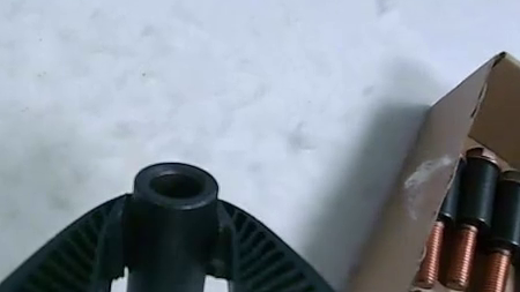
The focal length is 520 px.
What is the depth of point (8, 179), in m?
0.20
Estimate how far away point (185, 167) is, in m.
0.13
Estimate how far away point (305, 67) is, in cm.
27.5
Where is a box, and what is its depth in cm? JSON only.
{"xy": [425, 206], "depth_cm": 20.0}
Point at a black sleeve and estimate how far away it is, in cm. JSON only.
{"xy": [169, 245], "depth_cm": 11.7}
